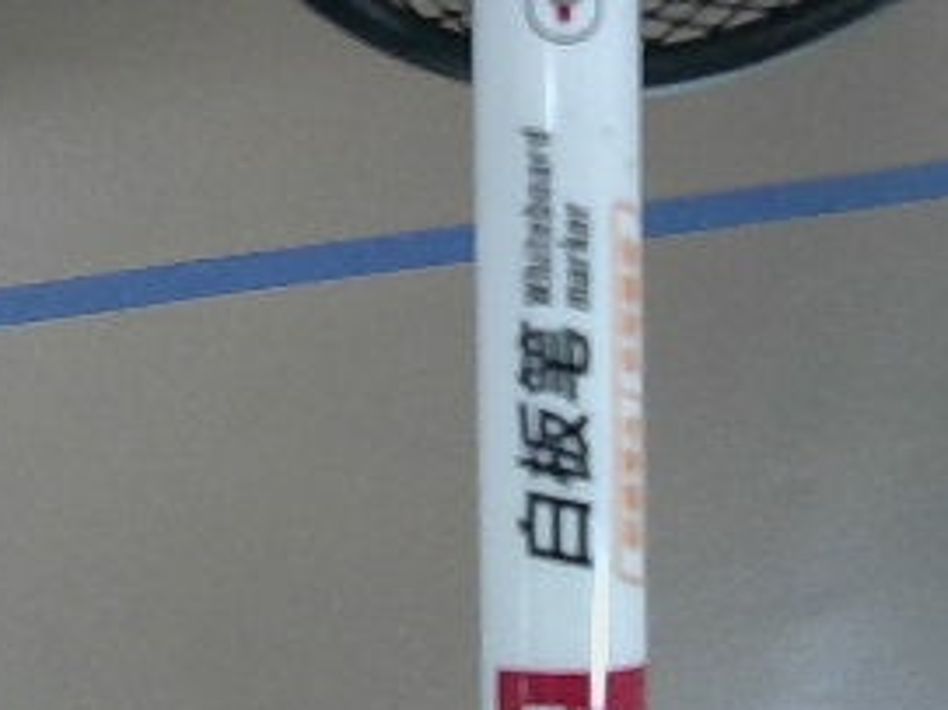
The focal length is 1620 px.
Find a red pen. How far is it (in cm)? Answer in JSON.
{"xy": [561, 442], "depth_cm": 13.6}
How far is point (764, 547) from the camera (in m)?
0.434
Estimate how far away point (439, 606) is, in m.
0.431
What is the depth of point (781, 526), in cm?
42.6
